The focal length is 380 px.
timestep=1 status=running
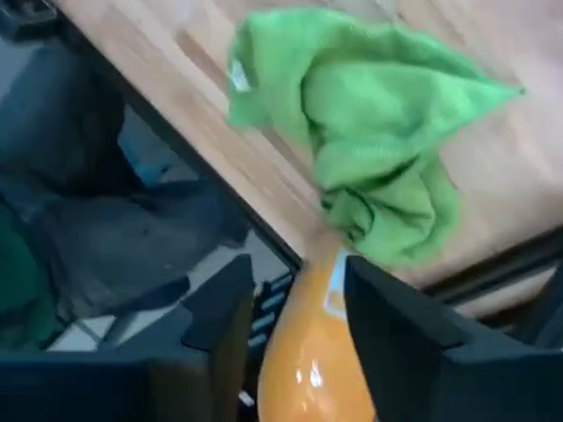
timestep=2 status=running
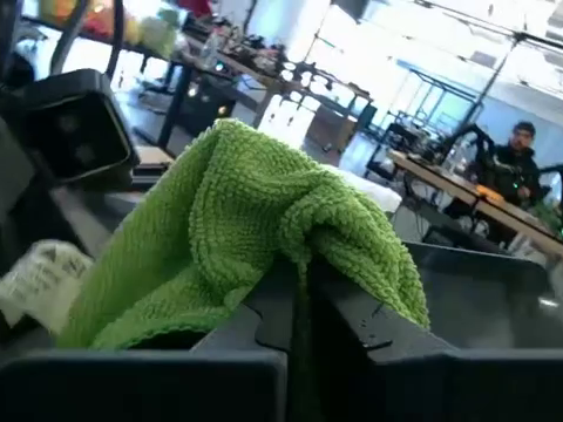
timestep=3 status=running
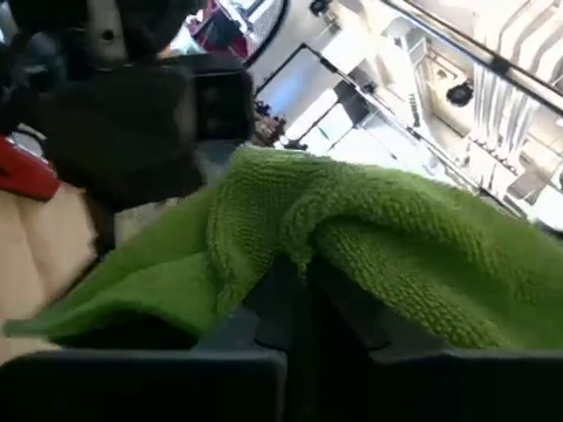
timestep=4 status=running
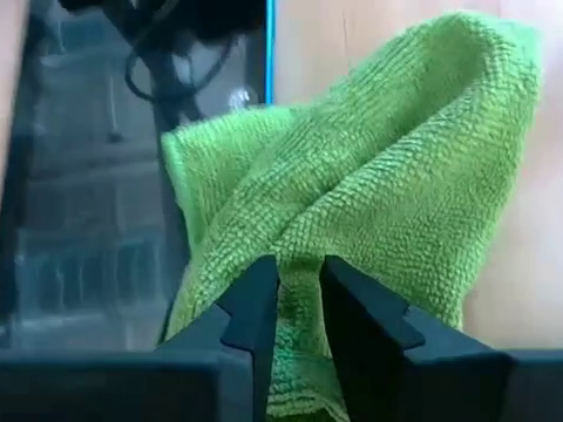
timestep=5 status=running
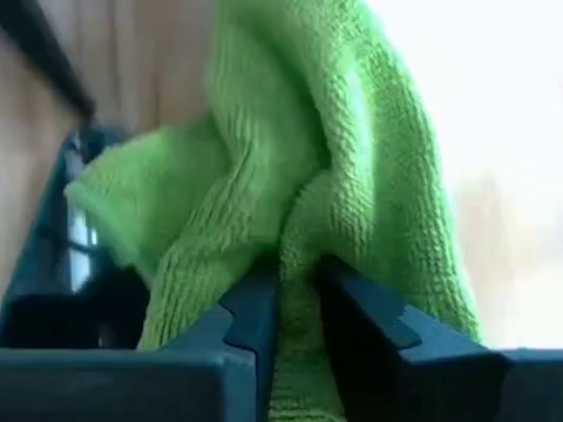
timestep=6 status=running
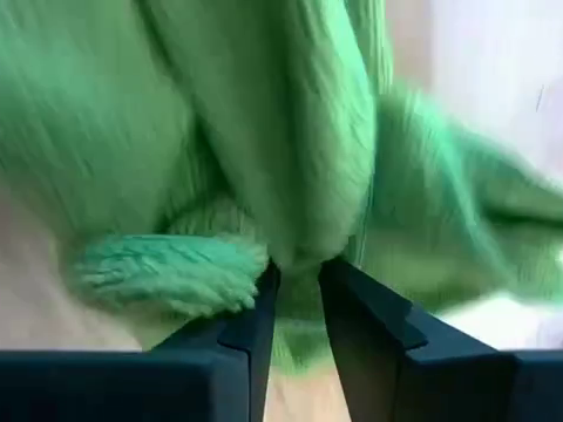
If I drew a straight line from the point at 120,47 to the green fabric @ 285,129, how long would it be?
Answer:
About 4.1 cm
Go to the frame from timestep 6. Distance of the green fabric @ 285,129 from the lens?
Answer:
About 9.4 cm
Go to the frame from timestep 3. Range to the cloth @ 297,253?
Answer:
About 9.9 cm
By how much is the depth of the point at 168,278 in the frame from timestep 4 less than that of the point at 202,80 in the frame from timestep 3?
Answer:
6.4 cm
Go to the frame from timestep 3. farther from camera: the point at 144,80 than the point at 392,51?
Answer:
No
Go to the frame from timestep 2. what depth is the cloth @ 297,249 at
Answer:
About 9.4 cm
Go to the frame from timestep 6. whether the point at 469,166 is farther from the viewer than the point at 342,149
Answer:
Yes
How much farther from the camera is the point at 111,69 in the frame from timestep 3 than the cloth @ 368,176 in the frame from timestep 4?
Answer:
5.4 cm
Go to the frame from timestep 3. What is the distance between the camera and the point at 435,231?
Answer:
About 8.9 cm
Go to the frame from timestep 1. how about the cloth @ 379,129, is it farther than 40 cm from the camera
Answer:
No
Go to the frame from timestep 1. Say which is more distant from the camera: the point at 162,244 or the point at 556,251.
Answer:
The point at 162,244
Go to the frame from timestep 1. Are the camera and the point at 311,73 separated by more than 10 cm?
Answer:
Yes
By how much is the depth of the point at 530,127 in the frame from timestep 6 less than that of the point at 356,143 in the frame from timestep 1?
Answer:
12.2 cm
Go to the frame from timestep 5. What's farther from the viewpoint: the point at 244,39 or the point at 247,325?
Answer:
The point at 244,39
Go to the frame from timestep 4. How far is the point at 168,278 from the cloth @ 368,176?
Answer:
About 9.2 cm
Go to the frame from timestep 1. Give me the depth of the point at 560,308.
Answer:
About 24.7 cm
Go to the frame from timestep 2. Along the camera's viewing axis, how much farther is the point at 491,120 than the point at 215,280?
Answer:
About 386.5 cm
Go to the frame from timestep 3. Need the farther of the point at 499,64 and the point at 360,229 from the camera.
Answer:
The point at 499,64
